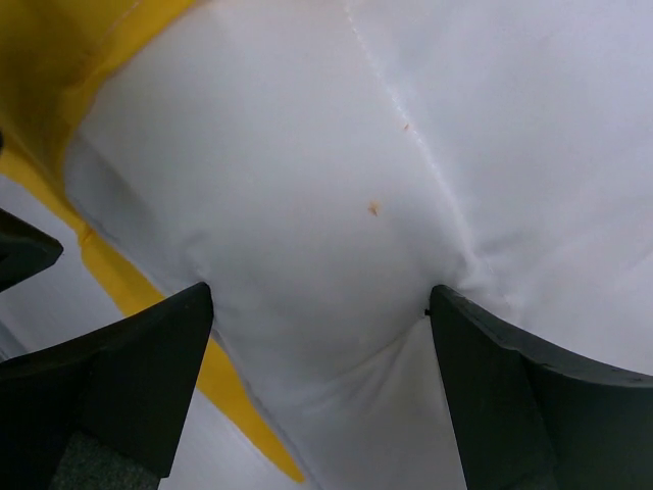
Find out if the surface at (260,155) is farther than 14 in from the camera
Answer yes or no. no
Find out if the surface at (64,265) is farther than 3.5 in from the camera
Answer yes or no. yes
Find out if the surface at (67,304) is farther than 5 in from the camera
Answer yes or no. yes
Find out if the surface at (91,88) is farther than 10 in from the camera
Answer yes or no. no
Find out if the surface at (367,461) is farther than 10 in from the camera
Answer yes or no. no
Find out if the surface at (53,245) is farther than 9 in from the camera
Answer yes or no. no
